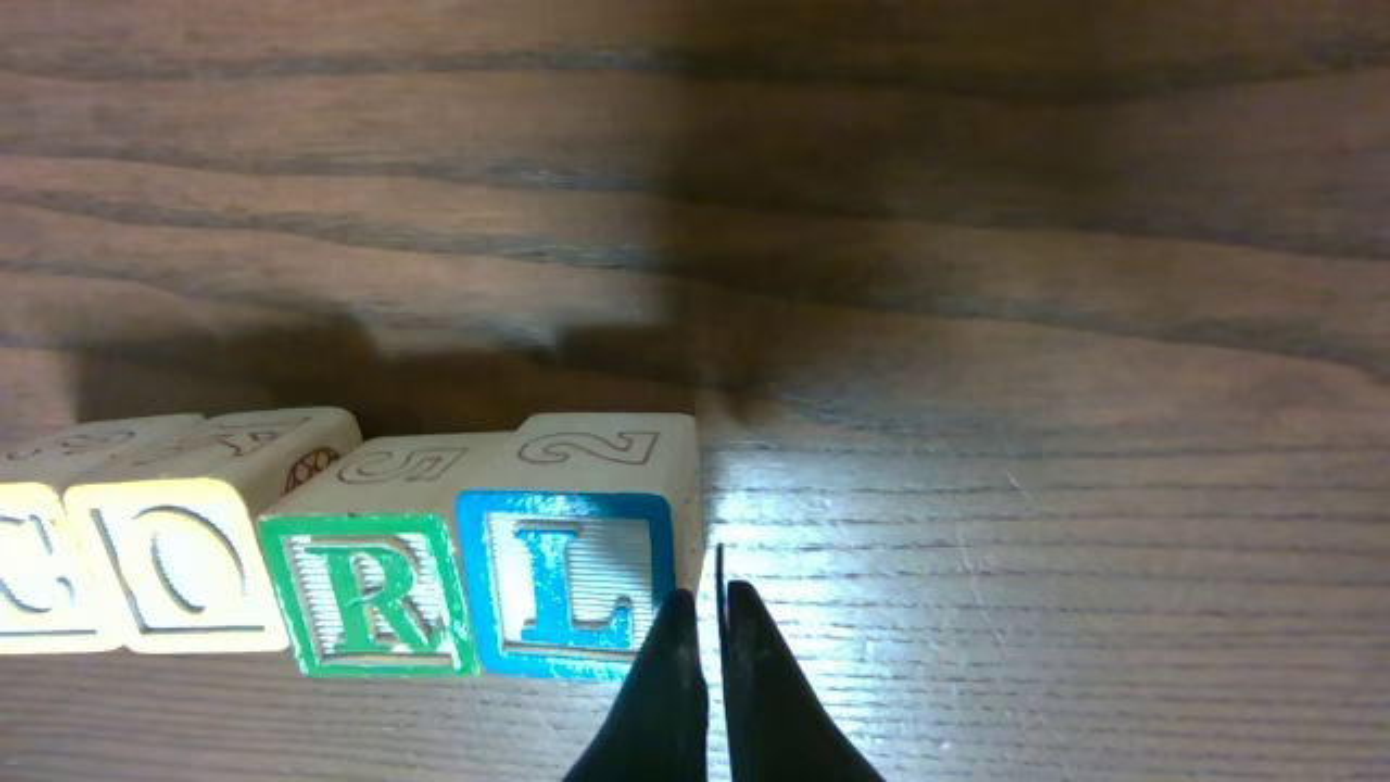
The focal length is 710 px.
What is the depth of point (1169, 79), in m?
0.096
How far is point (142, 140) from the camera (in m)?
0.117
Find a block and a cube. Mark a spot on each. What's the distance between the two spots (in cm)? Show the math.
Block: at (166, 507), depth ~ 10.2 cm
Cube: at (359, 550), depth ~ 9.9 cm
Difference across the image ~ 3.1 cm
Depth difference = 10.2 - 9.9 = 0.3 cm
Total distance = sqrt(difference across the image**2 + depth difference**2) = sqrt(3.1**2 + 0.3**2) = 3.1 cm
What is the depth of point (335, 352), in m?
0.124
